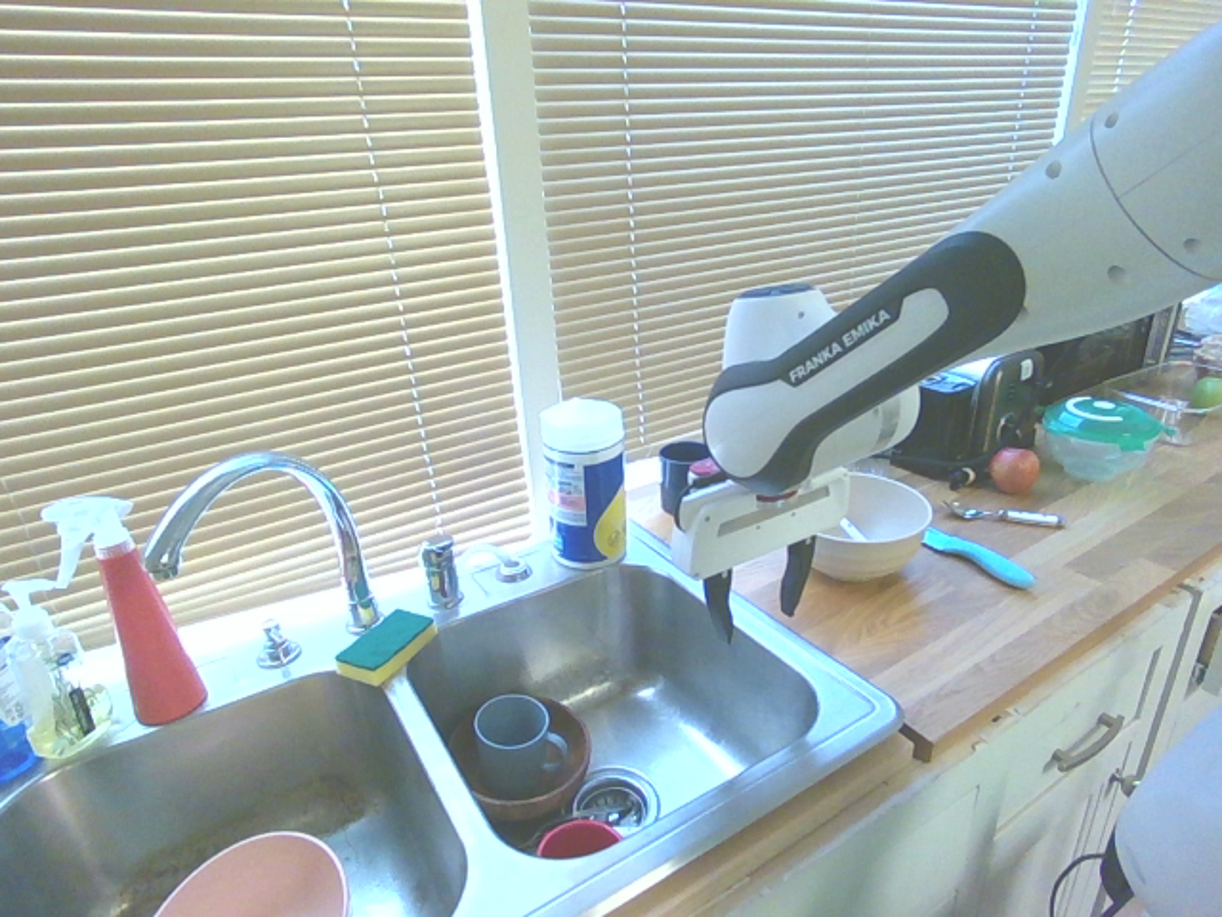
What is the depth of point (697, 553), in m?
0.682
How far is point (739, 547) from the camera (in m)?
0.708
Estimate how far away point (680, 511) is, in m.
0.675
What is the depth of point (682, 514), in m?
0.677
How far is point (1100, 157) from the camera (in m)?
0.374
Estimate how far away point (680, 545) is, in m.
0.689
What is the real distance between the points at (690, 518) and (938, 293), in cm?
31.5
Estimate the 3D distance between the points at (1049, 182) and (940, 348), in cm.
9.8
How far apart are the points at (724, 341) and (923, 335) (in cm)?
24.4
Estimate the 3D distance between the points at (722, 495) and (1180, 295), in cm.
37.3
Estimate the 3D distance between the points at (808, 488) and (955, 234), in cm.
33.6
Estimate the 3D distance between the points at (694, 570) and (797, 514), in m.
0.125
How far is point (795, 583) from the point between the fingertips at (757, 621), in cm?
5.6
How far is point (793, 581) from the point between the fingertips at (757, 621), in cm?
5.6
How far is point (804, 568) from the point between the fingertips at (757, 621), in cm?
7.5
